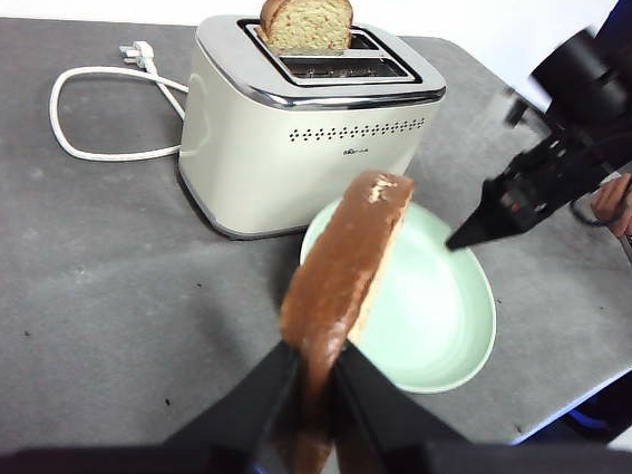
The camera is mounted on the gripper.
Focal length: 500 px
Prompt: Determine whether the bread at pixel (346, 255) is positioned at a distance of less than 7.3 centimetres from the camera.
Response: no

Prompt: Does the plate at pixel (440, 311) fall at a range of less than 30 centimetres from the camera?
Response: no

Prompt: What is the distance between the camera and the spot at pixel (45, 171) (centimeters)?
Response: 52.8 centimetres

Prompt: I wonder if the toaster at pixel (284, 144) is further away from the camera than the spot at pixel (501, 267).
Response: no

Prompt: What's the camera's distance to the spot at pixel (27, 60) (centimeters)?
Response: 65.6 centimetres

Prompt: distance from camera to the spot at pixel (591, 47) (centimeters)?
Response: 39.2 centimetres

